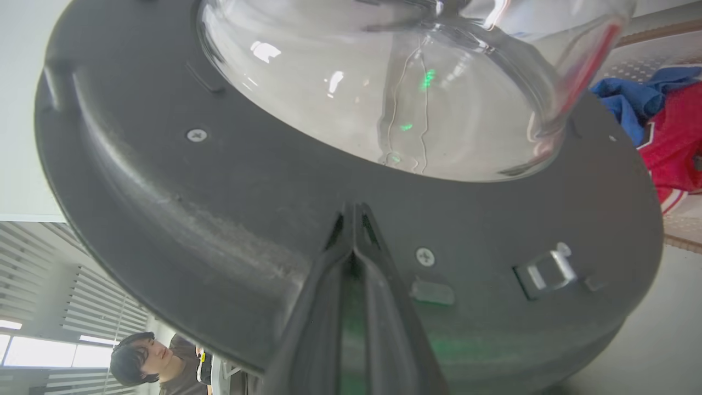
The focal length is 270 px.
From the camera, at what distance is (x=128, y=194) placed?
0.112 m

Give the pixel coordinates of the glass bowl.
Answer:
(384, 99)

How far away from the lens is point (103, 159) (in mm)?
117

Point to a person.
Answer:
(143,364)

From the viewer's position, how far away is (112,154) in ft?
0.380

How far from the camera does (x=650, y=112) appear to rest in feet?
1.111

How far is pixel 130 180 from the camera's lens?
0.112 m
